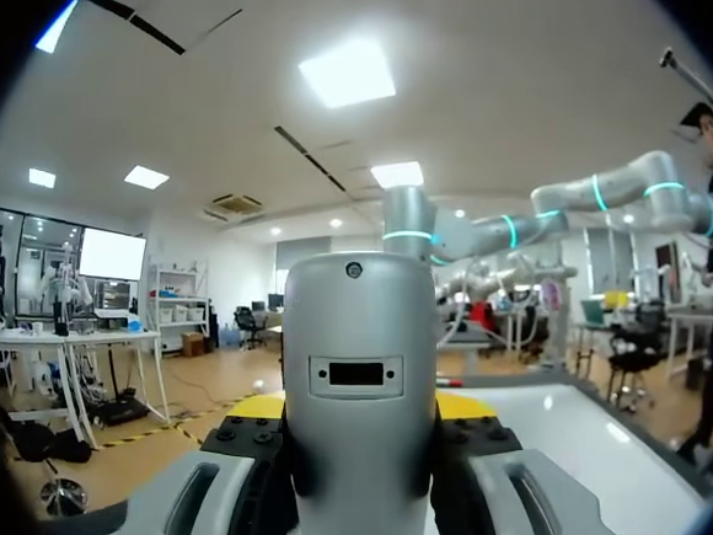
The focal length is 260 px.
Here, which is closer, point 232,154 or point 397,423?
point 397,423

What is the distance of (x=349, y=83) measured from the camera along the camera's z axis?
1.627 m

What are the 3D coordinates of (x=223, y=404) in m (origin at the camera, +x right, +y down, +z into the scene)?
(-1.280, 1.266, 1.984)

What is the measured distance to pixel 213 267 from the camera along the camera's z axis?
4.734 meters

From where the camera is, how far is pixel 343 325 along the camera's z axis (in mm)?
70

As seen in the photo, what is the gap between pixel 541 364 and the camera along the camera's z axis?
183.1cm

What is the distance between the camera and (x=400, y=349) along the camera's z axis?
70 mm

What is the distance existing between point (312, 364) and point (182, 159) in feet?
11.285

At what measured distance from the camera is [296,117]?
211.6 centimetres

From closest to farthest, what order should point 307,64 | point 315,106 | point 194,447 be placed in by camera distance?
point 194,447 < point 307,64 < point 315,106

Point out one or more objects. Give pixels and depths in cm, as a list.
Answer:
- probe [360,397]: 6.5 cm

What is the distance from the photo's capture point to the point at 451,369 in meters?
2.867

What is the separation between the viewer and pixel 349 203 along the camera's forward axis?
13.956 feet

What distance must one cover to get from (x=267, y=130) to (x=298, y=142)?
0.375 meters

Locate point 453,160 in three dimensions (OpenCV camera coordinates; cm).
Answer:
(116.6, -132.9, 285.5)

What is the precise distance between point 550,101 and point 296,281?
2.708 meters

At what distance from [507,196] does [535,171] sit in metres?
0.923

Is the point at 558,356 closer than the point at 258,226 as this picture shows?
Yes
